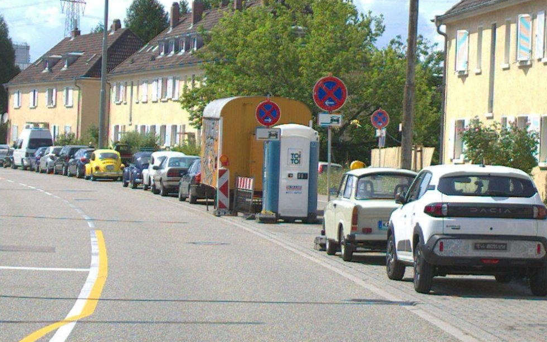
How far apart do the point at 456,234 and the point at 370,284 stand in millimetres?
1686

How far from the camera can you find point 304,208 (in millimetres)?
45306

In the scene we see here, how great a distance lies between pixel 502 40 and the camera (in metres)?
60.5

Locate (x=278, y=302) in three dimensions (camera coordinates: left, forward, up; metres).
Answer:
(-0.05, 19.79, -1.35)

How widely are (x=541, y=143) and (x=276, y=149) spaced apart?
7.96 meters

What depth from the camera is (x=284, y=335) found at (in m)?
16.2

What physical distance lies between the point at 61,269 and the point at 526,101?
34510mm

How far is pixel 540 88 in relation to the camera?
5566 cm

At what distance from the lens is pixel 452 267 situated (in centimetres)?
2190

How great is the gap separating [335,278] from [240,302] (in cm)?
412

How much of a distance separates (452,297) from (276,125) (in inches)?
954

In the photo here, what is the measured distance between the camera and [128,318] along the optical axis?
17563 mm

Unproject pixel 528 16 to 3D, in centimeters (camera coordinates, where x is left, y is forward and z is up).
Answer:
(-769, 5758, 463)

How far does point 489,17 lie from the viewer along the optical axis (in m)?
62.1

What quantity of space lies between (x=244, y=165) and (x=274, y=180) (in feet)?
2.94

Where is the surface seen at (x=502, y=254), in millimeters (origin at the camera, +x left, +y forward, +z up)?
(-2584, 21550, -937)

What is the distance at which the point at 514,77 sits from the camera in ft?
192

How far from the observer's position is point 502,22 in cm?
6025
